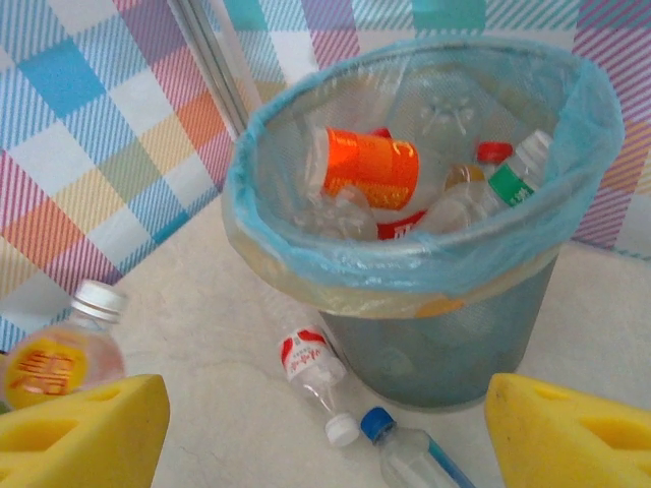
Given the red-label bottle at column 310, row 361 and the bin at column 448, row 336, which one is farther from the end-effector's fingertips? red-label bottle
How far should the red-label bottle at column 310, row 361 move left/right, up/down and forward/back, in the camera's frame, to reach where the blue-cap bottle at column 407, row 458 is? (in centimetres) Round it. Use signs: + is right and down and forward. 9, 7, -6
